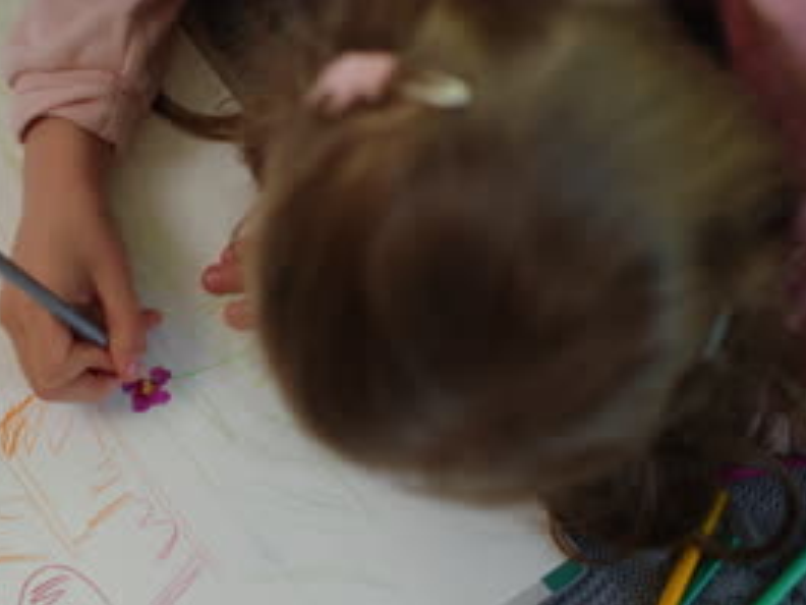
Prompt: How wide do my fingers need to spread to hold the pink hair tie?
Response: approximately 1.7 cm

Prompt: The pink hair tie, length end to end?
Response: approximately 5.4 cm

